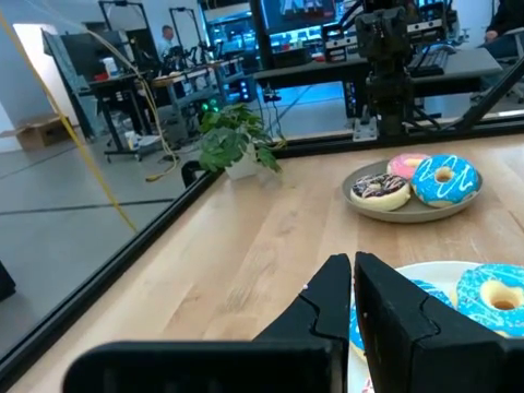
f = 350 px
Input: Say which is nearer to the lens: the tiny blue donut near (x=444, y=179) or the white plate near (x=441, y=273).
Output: the white plate
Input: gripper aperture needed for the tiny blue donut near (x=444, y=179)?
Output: 8.4 cm
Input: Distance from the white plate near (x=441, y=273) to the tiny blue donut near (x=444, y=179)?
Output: 17.2 cm
